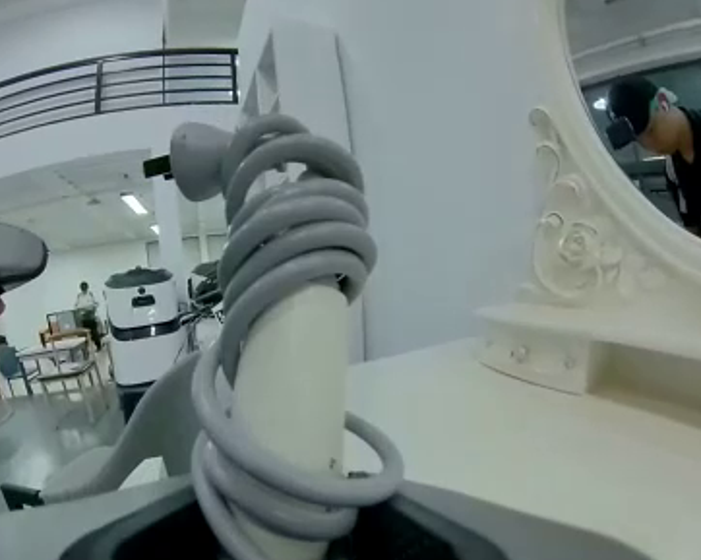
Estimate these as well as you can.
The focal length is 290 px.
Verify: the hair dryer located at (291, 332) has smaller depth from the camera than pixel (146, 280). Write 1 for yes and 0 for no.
1
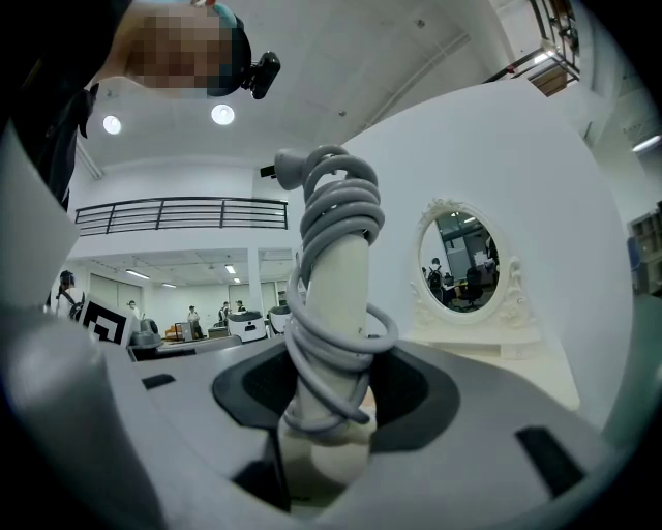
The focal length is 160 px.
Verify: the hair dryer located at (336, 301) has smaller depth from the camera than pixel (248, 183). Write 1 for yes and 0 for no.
1
